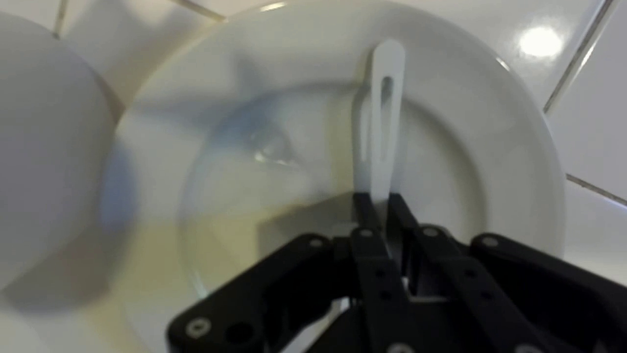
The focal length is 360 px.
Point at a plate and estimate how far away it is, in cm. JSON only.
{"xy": [229, 177], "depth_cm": 17.4}
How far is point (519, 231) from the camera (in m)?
0.17
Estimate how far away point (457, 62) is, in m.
0.15
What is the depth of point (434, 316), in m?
0.09
